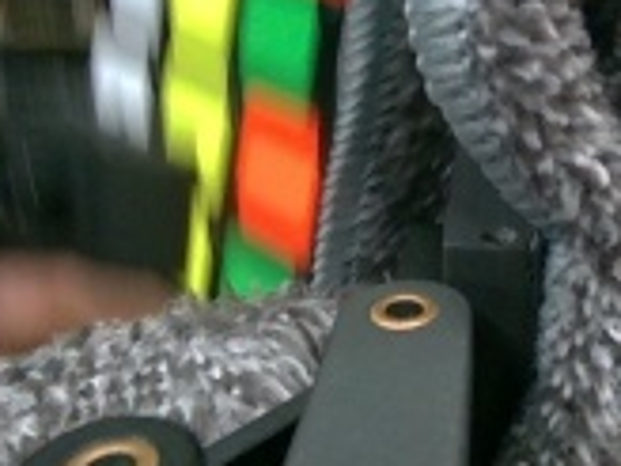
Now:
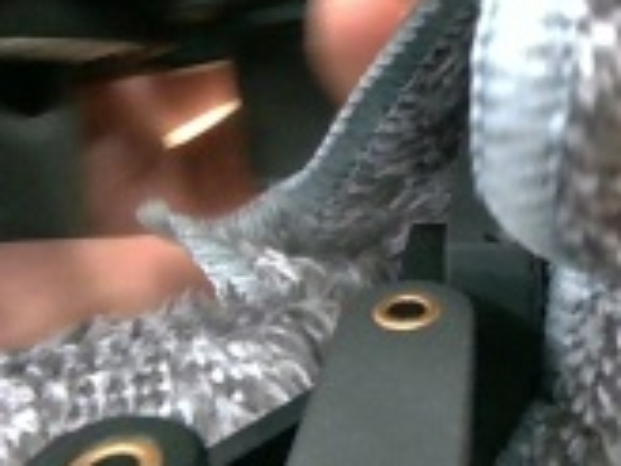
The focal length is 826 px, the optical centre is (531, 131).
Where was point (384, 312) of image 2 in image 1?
on the gripper
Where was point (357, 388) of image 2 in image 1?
on the gripper
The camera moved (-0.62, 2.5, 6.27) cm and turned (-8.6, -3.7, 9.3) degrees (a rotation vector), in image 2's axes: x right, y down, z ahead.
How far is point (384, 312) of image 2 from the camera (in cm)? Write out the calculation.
Match in image 1: it moves with the camera, so can't triangulate
Depth by eye ~ 6.9 cm
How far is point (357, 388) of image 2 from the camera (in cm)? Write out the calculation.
Match in image 1: it moves with the camera, so can't triangulate
Depth by eye ~ 6.0 cm
